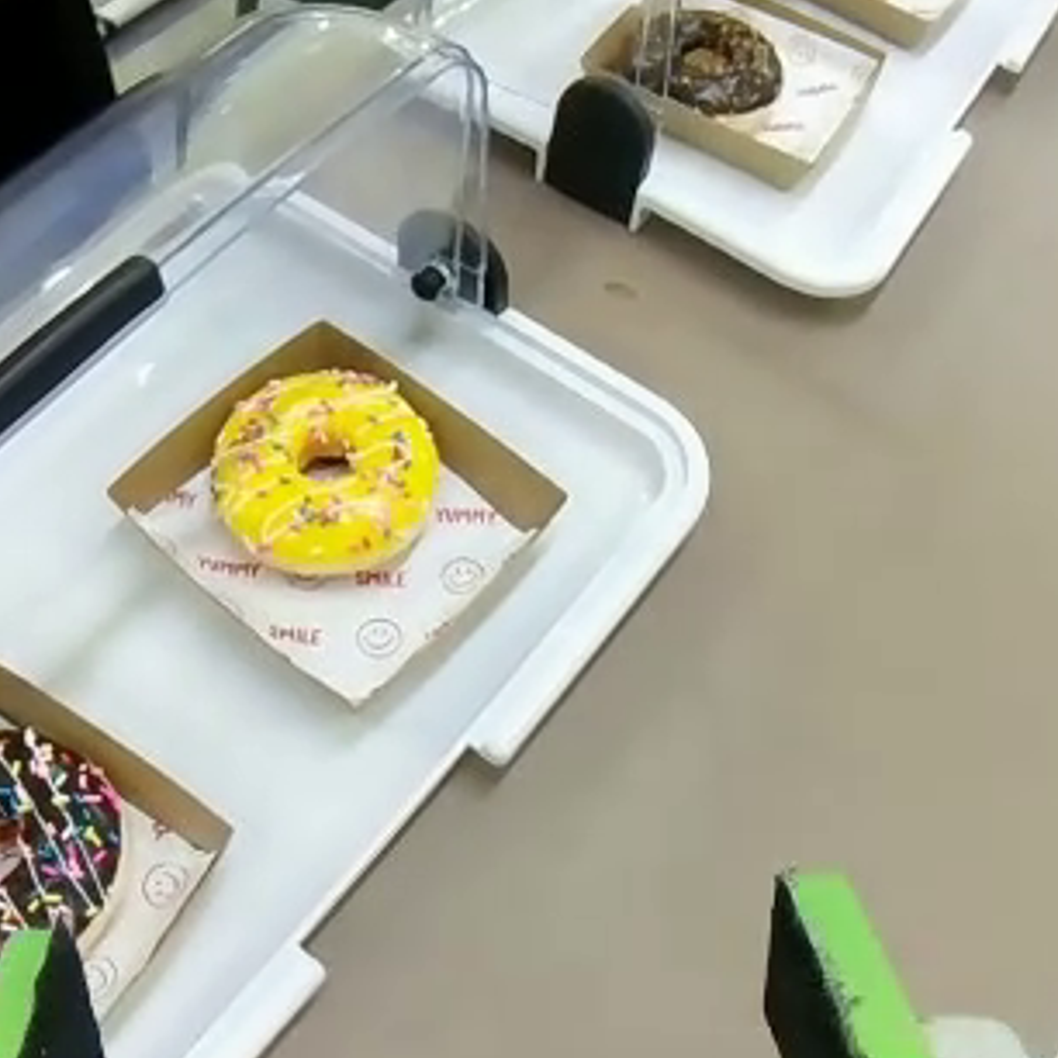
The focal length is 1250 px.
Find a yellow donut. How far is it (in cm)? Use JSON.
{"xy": [326, 461], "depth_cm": 52.5}
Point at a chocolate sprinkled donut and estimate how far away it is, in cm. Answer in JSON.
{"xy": [724, 70], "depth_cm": 63.4}
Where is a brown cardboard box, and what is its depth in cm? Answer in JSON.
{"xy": [734, 140], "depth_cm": 62.9}
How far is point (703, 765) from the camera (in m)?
0.482
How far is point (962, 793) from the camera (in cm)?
47.5
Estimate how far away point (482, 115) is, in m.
0.461
